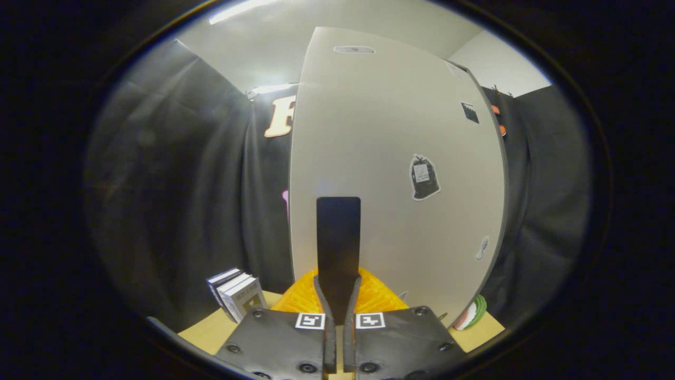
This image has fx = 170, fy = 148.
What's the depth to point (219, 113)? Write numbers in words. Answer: Fifty-six centimetres
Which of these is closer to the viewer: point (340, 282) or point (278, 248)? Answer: Point (340, 282)
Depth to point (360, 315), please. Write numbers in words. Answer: Seven centimetres
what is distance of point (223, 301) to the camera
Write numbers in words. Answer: Thirty-one centimetres
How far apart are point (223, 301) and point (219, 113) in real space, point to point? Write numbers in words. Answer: Eighty-six centimetres
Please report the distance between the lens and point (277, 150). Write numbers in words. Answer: Seventy-eight centimetres
